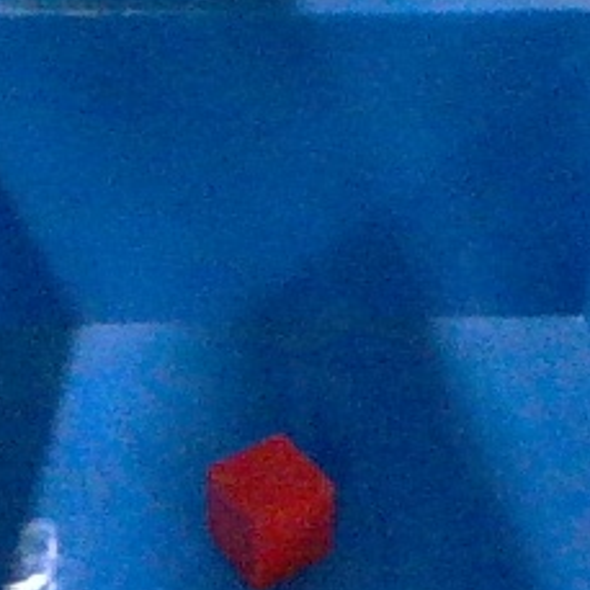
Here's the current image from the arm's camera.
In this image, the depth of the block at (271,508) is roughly thirty-eight centimetres.
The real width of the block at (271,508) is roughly five centimetres.
